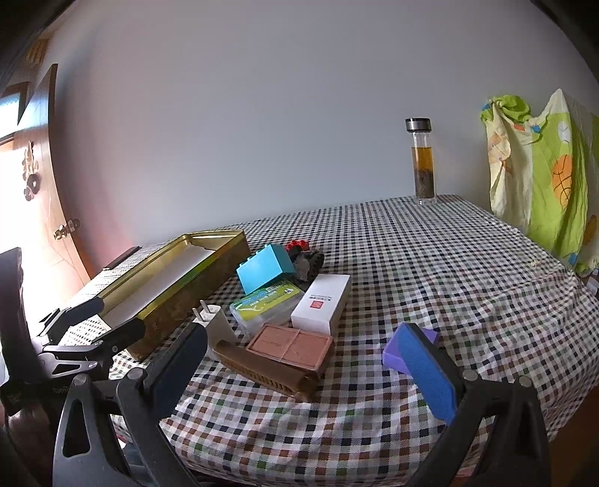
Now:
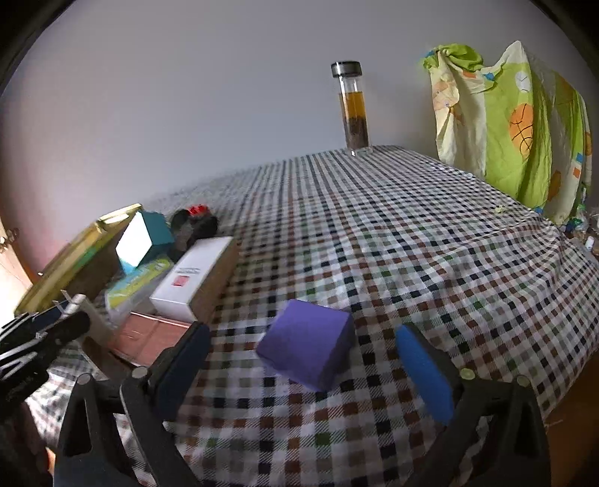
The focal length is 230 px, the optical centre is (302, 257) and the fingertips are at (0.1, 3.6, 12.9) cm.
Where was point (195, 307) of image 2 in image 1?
[331, 324]
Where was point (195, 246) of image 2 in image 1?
[319, 279]
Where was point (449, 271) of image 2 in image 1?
[492, 311]
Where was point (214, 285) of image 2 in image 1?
[339, 310]
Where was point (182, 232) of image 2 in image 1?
[300, 265]
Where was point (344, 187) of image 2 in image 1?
[419, 238]
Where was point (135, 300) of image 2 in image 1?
[268, 315]
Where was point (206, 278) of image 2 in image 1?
[337, 305]
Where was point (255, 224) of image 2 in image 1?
[354, 264]
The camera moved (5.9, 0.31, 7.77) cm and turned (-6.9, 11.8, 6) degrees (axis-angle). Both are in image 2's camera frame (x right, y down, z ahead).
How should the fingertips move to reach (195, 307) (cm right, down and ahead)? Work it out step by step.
Match in image 1: (331, 324)
Lens distortion: too large to triangulate
Depth by eye ≈ 13.7 cm
Right of the camera ≈ -7.0 cm
Down from the camera ≈ 3.2 cm
From the fingertips = (right, down, depth) − fingertips = (-7.0, 3.2, 13.7) − (0.1, 3.6, 12.9) = (-7.1, -0.4, 0.8) cm
Would the fingertips close on that exact spot? no
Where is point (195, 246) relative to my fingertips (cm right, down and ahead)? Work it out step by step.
Match in image 1: (319, 279)
Lens distortion: too large to triangulate
Depth by eye ≈ 18.7 cm
Right of the camera ≈ -9.4 cm
Down from the camera ≈ -1.0 cm
From the fingertips = (right, down, depth) − fingertips = (-9.4, -1.0, 18.7) − (0.1, 3.6, 12.9) = (-9.5, -4.6, 5.8) cm
Would the fingertips close on that exact spot? no
